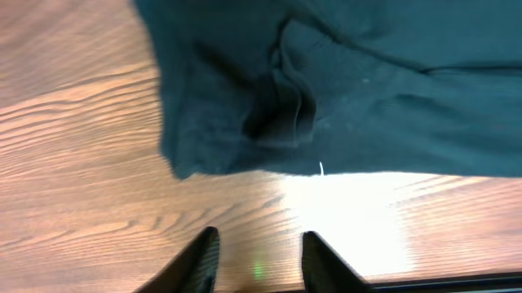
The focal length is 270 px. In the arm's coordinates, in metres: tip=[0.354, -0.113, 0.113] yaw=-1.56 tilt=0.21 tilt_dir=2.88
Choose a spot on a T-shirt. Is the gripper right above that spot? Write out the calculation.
T-shirt: at (357, 85)
Spot straight below the gripper: (271, 86)
Error right in the picture ≈ 0.062 m
Error up in the picture ≈ 0.002 m
Picture right, in the arm's axes = (cos(yaw), sin(yaw)) = (cos(-1.56), sin(-1.56)) = (0.011, -1.000)
Picture up, in the arm's axes = (-sin(yaw), cos(yaw)) = (1.000, 0.011)
Move = error right × picture right + error up × picture up = 0.062 × (0.011, -1.000) + 0.002 × (1.000, 0.011) = (0.003, -0.062) m
New position = tip + move = (0.354, -0.113) + (0.003, -0.062) = (0.357, -0.175) m
Distance to move = √(0.003² + (-0.062)²) = 0.062 m
Lined up (within 0.02 m)? 0.062 ≥ 0.02, so no
